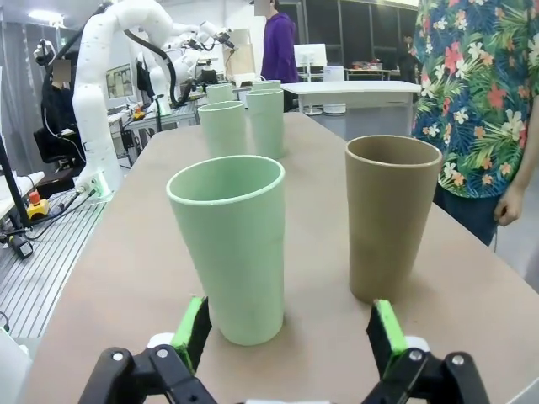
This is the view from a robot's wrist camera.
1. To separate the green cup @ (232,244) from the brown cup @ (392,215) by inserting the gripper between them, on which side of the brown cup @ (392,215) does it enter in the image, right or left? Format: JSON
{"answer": "left"}
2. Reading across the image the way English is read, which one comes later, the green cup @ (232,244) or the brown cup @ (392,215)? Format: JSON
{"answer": "the brown cup"}
